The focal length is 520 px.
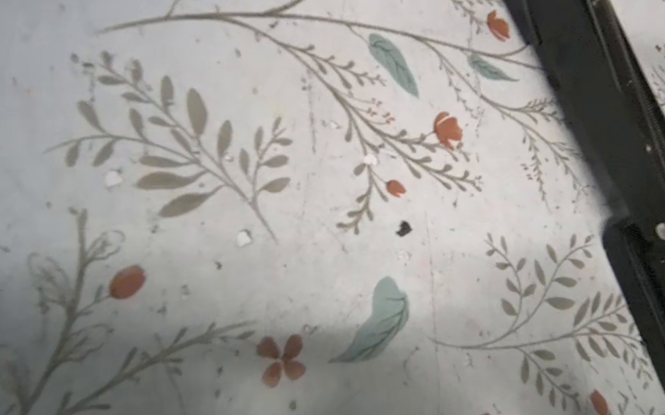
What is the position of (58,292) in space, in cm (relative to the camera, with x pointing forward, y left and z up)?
(11.8, 5.6, -1.7)

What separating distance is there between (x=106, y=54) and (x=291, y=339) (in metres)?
0.08

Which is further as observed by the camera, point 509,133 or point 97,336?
point 509,133

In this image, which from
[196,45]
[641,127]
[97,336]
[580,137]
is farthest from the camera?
[580,137]

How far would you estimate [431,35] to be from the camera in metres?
0.18

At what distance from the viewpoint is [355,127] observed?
158mm

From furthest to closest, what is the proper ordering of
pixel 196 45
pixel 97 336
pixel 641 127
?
pixel 641 127, pixel 196 45, pixel 97 336

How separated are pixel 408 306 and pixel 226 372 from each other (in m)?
0.05

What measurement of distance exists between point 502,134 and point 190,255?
0.371ft

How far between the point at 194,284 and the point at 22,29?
2.59 inches

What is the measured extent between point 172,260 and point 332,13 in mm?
86

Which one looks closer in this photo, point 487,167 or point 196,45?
point 196,45

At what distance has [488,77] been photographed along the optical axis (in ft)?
0.61

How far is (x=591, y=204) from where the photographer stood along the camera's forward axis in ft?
0.62

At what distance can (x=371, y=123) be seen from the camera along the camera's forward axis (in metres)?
0.16

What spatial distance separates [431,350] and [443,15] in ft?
0.36

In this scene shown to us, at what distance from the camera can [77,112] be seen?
13.0 centimetres

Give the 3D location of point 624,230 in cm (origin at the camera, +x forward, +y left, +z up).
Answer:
(18.0, -11.0, -0.8)

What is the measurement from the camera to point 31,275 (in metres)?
0.12

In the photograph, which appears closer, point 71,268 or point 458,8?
point 71,268

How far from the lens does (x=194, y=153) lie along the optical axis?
13.7 centimetres

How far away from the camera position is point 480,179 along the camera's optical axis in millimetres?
171

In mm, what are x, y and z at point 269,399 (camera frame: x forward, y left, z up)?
(127, 14, -44)
